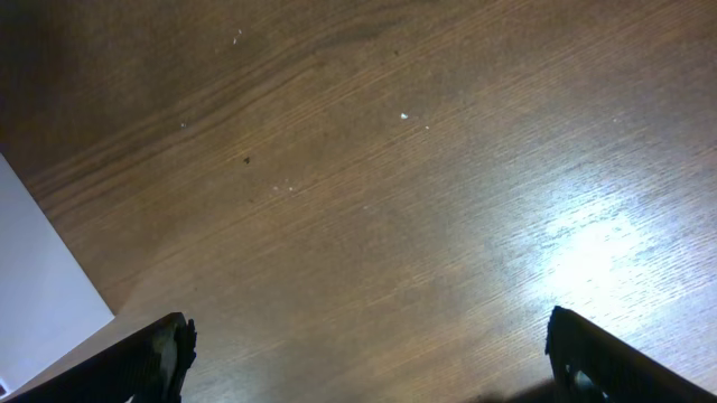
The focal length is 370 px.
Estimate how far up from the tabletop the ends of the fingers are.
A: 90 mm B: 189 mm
B
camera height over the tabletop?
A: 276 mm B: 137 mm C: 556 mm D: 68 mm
A
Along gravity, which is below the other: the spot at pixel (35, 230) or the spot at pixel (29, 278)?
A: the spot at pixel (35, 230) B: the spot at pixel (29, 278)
A
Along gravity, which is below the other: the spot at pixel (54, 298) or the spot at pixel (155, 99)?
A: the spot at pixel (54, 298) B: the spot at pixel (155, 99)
B
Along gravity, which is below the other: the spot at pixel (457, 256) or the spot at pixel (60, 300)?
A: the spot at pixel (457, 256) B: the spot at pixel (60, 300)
A
